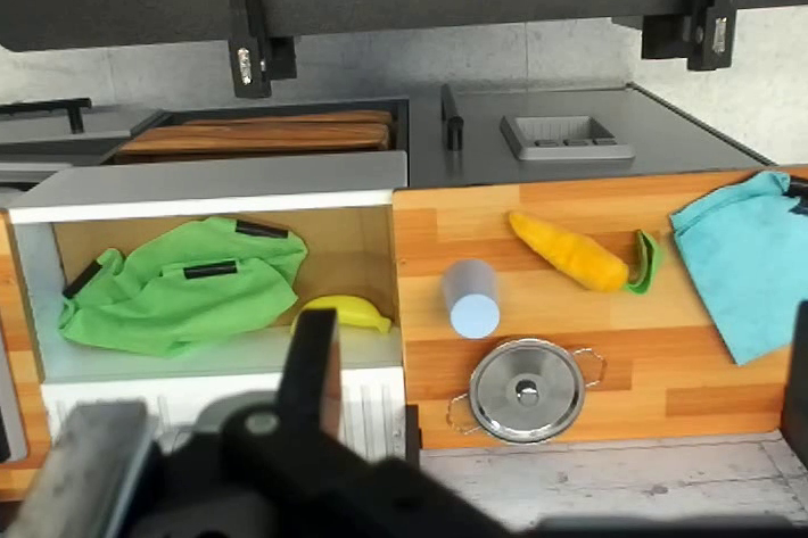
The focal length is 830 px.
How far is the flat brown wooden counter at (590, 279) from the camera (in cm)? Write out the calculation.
Real span ≈ 23.7 cm
Edges: (584, 179), (600, 439)
Apparent span = √((600 - 584)² + (439 - 179)²) = 260 px
Depth = focal length × real span / apparent span = 830 × 23.7 / 260 = 75.7 cm
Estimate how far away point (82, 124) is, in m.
1.117
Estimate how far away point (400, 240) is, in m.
0.715
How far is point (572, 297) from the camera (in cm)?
72.3
